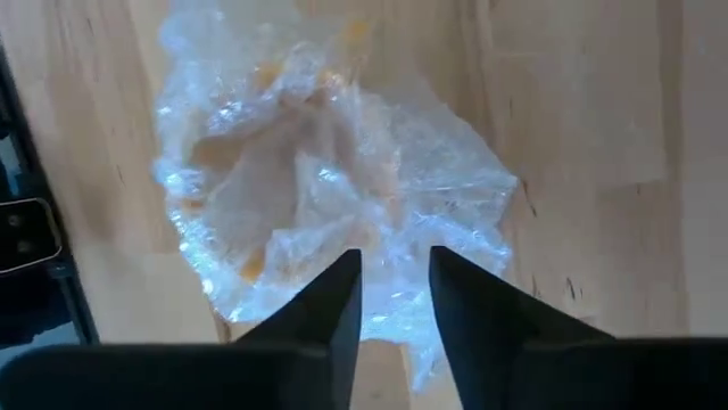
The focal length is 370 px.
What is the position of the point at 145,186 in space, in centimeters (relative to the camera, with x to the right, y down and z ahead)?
(-15.3, -1.4, 25.8)

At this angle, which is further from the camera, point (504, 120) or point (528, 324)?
point (504, 120)

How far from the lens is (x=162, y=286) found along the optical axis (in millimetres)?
270

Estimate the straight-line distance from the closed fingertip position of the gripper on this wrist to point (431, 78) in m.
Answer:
0.15

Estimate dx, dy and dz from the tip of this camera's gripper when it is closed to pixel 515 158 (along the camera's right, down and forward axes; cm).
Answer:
(8.4, -4.8, 11.7)

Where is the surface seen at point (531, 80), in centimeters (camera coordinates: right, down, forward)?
(10.0, -7.5, 21.7)

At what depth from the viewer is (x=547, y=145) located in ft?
0.73

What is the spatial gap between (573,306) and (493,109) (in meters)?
0.14

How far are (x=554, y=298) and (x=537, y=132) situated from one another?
108mm

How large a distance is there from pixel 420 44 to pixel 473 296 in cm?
18.6

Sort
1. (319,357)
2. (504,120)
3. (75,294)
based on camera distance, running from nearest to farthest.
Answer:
1. (319,357)
2. (504,120)
3. (75,294)

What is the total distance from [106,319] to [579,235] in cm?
34.4

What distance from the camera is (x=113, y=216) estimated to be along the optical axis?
0.869ft

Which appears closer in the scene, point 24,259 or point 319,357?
point 319,357

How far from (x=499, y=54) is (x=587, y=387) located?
0.700 feet

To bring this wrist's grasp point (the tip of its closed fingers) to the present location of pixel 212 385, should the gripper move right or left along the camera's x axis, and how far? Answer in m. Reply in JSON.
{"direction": "left", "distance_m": 0.025}

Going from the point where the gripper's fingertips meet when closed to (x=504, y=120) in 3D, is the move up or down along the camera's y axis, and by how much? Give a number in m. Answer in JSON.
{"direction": "up", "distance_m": 0.071}

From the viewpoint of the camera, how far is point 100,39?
0.24 meters

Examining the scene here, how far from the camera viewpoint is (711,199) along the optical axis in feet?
0.71

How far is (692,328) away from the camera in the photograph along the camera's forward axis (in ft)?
0.76

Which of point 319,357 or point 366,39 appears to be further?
point 366,39

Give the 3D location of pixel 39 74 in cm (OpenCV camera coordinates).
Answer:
(-22.2, -9.1, 25.1)

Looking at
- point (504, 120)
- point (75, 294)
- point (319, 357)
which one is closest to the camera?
point (319, 357)

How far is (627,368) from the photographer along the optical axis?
3.7 cm

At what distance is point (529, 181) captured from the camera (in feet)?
0.75

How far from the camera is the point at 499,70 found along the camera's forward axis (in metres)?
0.22
